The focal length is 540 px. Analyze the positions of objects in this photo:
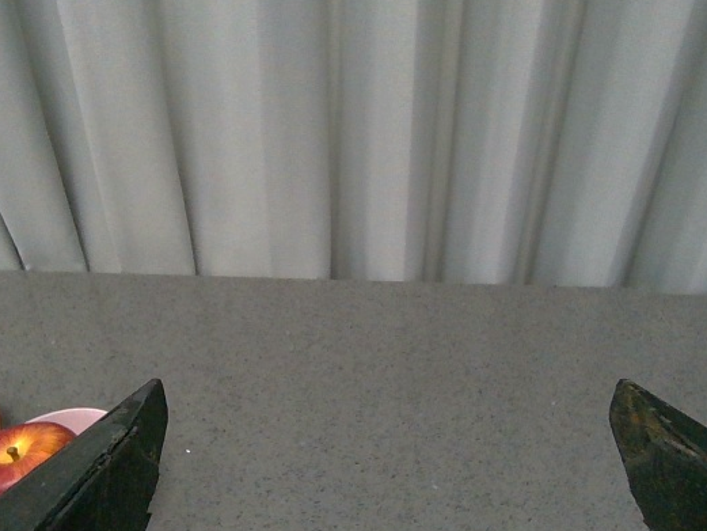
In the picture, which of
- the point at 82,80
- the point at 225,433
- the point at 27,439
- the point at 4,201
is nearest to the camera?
the point at 27,439

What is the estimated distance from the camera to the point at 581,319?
61.7 centimetres

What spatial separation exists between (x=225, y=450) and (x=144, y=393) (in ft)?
1.271

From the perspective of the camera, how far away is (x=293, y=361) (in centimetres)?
54.5

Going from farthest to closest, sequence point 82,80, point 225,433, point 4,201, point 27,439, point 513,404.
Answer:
point 4,201, point 82,80, point 513,404, point 225,433, point 27,439

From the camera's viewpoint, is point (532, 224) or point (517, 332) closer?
point (517, 332)

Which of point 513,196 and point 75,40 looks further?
point 513,196

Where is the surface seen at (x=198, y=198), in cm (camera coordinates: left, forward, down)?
(18.8, 65.1, -8.1)

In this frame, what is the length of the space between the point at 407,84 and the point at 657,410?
20.70 inches

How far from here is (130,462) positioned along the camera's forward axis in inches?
3.25

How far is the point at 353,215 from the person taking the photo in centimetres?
67.3

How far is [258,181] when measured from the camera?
62.2 cm

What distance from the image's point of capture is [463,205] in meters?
0.674

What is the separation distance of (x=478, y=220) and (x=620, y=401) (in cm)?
58.7

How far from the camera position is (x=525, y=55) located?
0.559 metres

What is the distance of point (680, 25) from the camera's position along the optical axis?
1.763 feet

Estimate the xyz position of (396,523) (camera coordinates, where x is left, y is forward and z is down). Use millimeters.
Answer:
(-31, 392, 188)

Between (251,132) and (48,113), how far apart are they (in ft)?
0.767

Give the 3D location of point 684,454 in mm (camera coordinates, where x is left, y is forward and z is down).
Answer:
(-50, 82, 28)

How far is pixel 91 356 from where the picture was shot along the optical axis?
55.0 centimetres

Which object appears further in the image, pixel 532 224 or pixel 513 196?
pixel 532 224

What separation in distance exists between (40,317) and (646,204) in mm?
731

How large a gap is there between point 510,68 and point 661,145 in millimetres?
199
